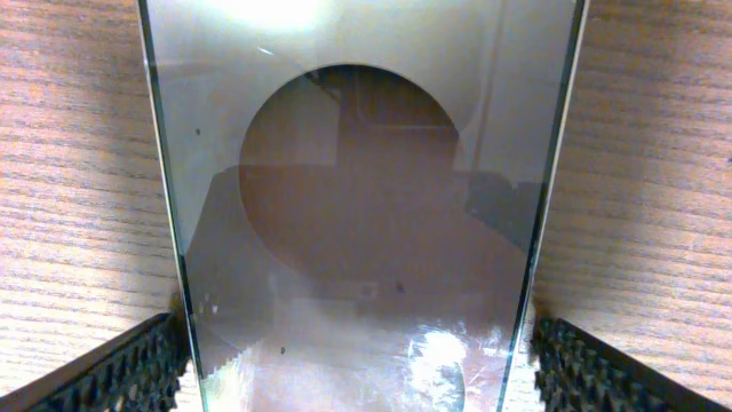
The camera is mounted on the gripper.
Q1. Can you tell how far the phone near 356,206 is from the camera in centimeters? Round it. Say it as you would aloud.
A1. eight centimetres

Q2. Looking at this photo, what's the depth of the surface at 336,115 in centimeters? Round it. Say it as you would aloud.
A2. eight centimetres

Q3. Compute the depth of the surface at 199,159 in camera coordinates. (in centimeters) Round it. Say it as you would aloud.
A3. eight centimetres

